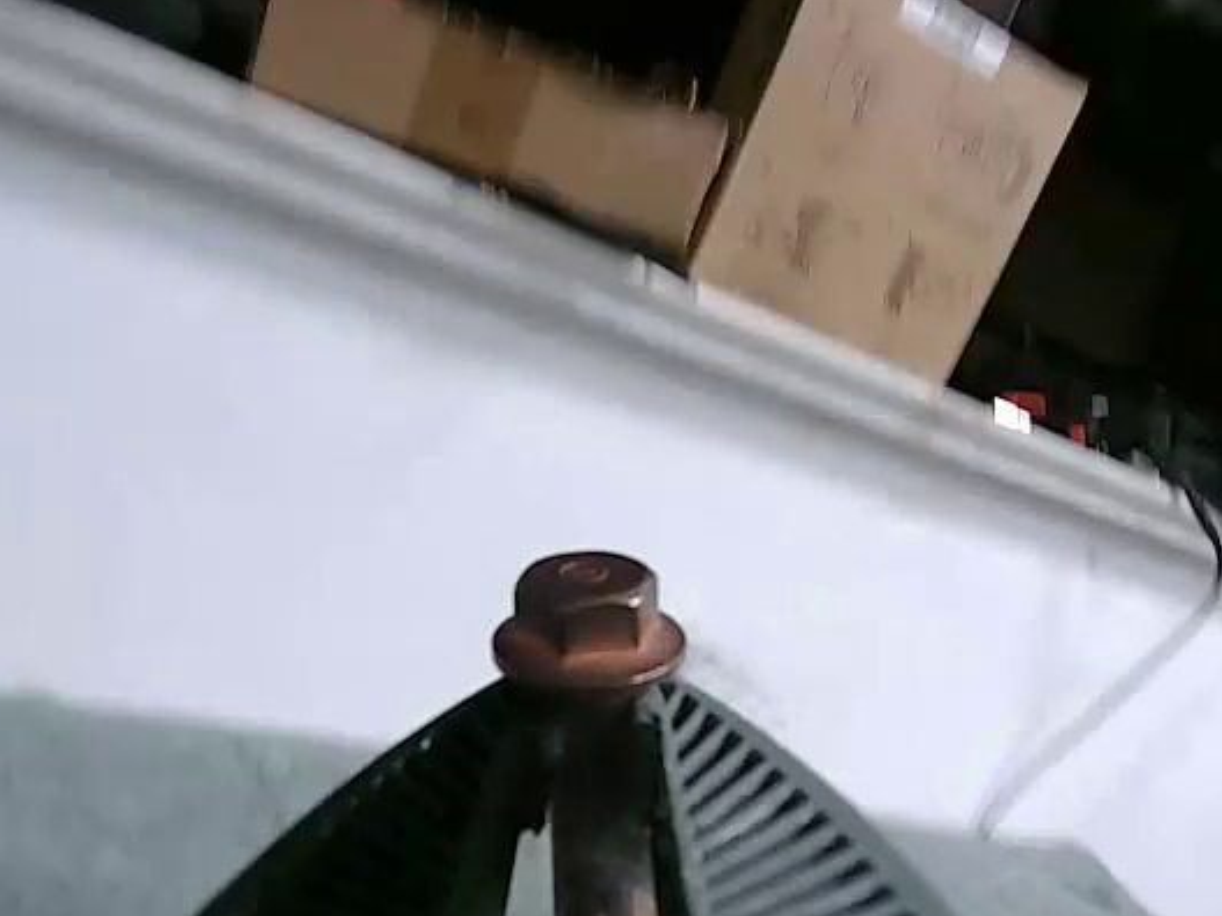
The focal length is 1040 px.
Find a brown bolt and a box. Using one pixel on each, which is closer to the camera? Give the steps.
Brown bolt: at (587, 627), depth: about 12.0 cm
Box: at (481, 103), depth: about 44.5 cm
Depths: 12.0 < 44.5
Answer: brown bolt
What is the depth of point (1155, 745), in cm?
80.0
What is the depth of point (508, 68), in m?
0.447
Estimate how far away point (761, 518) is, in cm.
57.6
